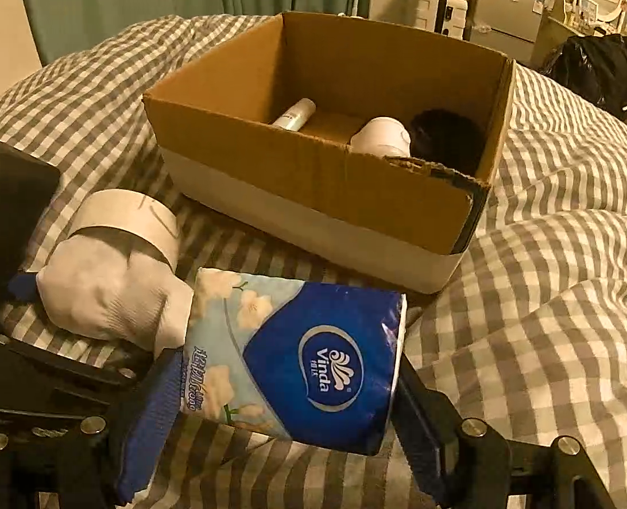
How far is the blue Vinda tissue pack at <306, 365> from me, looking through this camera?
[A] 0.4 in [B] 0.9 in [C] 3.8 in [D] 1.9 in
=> C
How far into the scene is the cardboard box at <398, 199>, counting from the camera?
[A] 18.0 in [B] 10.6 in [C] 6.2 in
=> C
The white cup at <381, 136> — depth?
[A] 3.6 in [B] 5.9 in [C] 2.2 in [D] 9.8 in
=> D
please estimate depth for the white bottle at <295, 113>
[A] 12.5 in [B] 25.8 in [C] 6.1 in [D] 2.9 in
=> A
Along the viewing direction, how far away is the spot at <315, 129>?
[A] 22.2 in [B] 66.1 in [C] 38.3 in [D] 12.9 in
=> D
